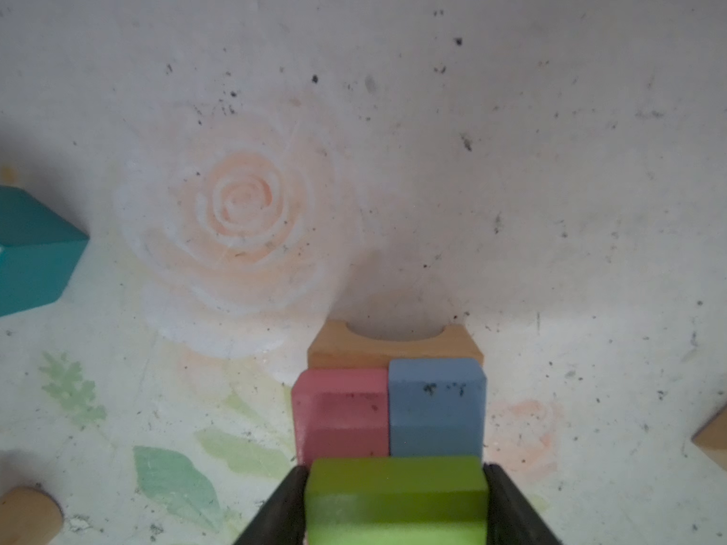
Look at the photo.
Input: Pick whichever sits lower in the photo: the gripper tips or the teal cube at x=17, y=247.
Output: the gripper tips
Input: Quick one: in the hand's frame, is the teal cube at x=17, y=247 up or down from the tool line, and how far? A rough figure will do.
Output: 2 in up
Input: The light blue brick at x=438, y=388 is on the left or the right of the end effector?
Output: right
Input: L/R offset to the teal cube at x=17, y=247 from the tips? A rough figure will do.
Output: 5 in left
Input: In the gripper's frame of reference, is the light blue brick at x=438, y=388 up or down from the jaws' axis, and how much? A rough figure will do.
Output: 1 in up
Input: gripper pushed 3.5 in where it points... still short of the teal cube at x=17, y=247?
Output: no
